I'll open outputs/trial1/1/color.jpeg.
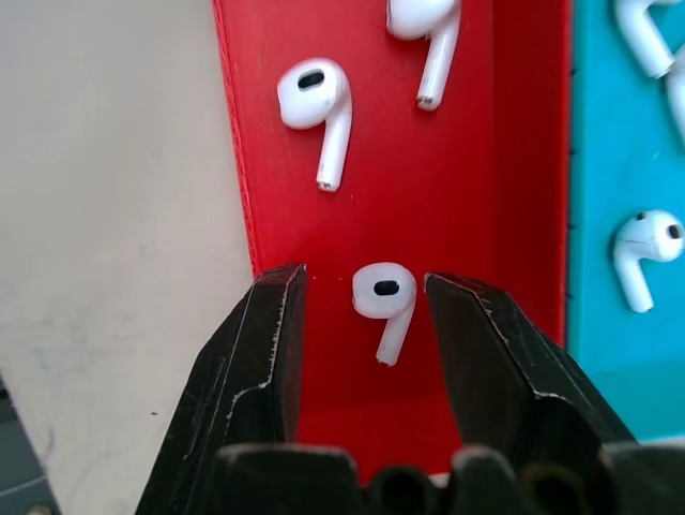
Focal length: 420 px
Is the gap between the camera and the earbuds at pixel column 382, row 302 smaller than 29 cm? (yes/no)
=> Yes
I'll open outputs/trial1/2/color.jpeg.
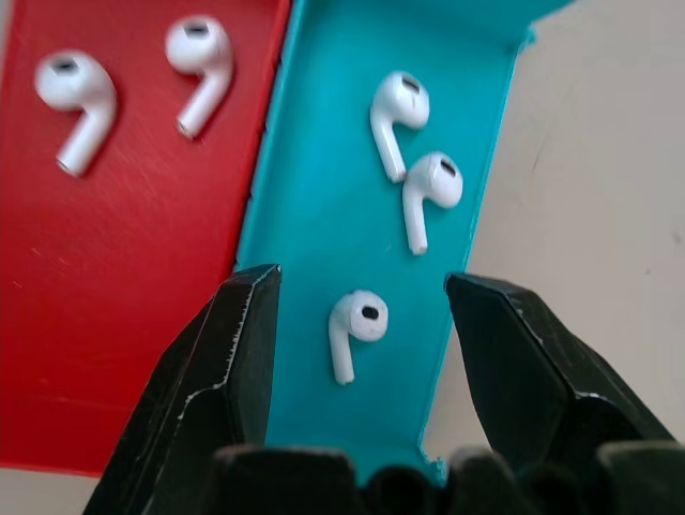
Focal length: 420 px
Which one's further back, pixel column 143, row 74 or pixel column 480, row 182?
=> pixel column 480, row 182
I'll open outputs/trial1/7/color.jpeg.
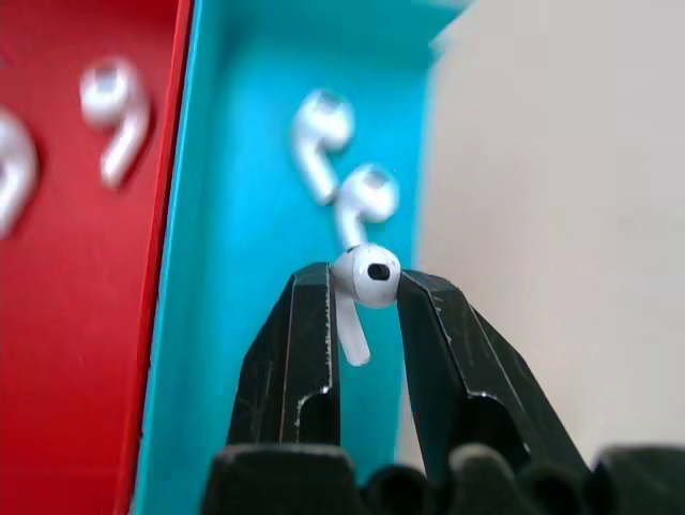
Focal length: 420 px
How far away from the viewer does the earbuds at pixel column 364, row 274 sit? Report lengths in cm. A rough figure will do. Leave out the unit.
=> 10
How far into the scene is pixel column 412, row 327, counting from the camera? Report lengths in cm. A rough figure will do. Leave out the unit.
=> 8
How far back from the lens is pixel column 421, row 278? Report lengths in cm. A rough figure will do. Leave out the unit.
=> 9
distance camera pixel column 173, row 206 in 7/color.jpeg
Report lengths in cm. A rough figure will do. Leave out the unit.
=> 11
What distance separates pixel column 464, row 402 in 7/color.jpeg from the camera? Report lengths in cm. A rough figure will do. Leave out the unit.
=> 6
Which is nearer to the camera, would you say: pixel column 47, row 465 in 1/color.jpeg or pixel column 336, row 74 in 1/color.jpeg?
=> pixel column 336, row 74 in 1/color.jpeg
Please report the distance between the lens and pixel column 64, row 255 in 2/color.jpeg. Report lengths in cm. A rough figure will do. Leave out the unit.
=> 12
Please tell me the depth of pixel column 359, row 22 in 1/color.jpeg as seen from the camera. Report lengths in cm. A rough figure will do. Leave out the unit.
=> 11
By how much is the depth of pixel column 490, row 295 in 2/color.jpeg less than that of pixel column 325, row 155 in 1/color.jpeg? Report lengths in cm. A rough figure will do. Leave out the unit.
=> 4
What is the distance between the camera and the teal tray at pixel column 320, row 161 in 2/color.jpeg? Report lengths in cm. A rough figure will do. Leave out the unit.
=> 13
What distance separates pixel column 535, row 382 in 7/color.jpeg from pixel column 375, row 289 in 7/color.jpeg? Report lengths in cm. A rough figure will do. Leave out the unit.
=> 4
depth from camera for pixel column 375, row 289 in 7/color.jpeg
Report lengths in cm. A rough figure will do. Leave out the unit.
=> 10
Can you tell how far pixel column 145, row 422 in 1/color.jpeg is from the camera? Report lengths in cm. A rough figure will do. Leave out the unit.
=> 13
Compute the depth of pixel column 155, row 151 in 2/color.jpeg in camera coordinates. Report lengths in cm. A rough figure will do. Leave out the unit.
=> 12
